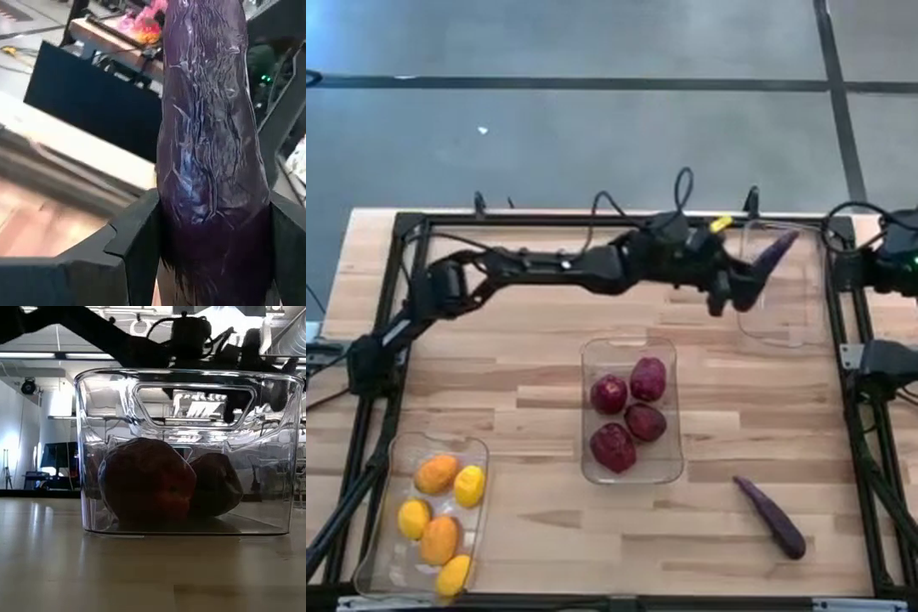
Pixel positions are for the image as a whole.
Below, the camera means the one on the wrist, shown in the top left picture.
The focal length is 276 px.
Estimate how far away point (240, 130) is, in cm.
8.5
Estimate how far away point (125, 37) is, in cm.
136.0
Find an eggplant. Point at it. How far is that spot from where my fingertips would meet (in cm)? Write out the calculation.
Where the fingertips would meet: pixel (213, 203), depth ≈ 11.0 cm
Eggplant: pixel (211, 144), depth ≈ 8.4 cm
Forward = object depth − fingertip depth = 8.4 − 11.0 = -2.6 cm
Right of the fingertips ≈ -0.3 cm
Down from the fingertips ≈ -2.2 cm
Straight-line distance = √(forward² + right² + down²) = √((-2.6)² + (-0.3)² + (-2.2)²) = 3.4 cm
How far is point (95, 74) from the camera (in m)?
1.253
